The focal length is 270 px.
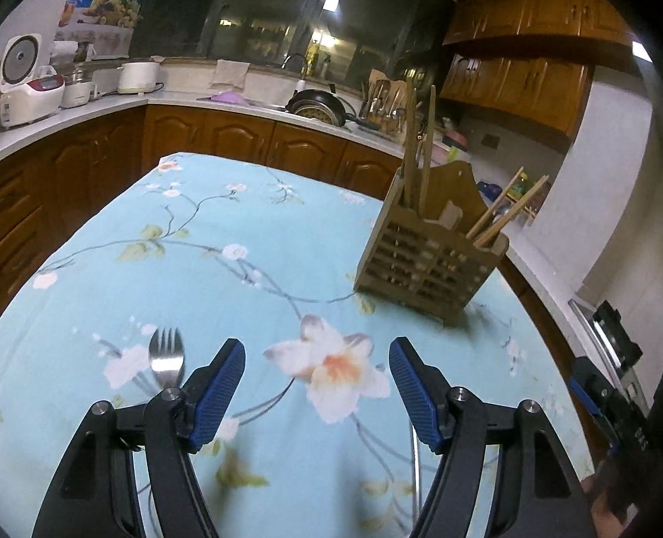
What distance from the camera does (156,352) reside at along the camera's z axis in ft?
0.540

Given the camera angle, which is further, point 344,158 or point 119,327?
point 344,158

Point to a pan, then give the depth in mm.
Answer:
[316, 105], 1131 mm

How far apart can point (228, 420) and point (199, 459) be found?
3.7cm

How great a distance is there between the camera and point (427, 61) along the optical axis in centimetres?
143.3

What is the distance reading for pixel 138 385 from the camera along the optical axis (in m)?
0.140

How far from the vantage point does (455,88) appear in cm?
132.2

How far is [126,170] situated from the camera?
971 millimetres

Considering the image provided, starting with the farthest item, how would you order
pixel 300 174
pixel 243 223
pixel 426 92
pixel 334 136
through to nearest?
1. pixel 426 92
2. pixel 300 174
3. pixel 334 136
4. pixel 243 223

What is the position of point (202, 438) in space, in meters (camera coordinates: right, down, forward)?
(-0.039, 0.052, 0.063)

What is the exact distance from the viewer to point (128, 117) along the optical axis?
2.679 feet

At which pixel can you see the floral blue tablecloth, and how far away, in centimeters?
(241,232), 32.8 centimeters

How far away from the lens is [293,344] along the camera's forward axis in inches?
8.83

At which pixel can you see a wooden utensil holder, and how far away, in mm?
(426, 258), 278 mm

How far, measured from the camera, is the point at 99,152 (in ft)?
2.322

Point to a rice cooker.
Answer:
(27, 87)

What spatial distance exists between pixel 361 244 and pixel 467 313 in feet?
0.641

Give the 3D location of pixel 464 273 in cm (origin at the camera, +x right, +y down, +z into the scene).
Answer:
(15.3, 0.4, 27.9)

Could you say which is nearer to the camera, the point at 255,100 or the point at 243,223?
the point at 243,223

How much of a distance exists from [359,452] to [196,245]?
0.877 feet

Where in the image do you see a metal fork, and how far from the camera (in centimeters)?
(166, 357), 16.6 centimeters

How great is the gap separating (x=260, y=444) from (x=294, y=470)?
0.097ft
